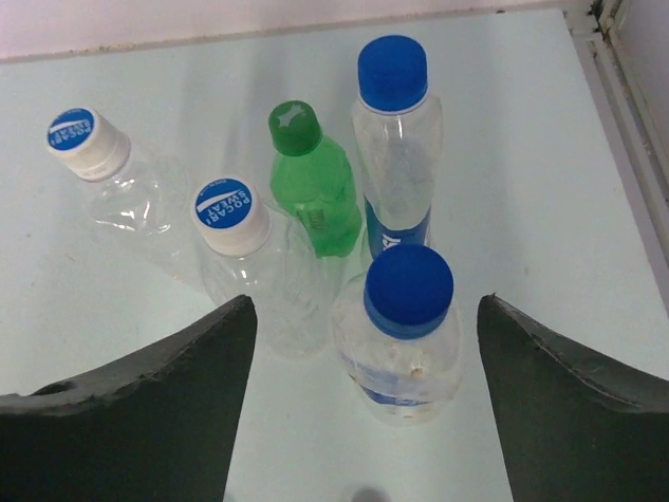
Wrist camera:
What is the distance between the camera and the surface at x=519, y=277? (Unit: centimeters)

Roughly 37.8 cm

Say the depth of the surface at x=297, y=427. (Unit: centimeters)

Roughly 35.4 cm

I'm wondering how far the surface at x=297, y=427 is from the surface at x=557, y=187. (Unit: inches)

Roughly 12.3 in

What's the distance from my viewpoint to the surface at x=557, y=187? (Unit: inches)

Roughly 16.1 in

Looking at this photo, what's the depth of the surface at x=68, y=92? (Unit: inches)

Roughly 21.8 in

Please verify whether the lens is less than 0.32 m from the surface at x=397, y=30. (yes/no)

No

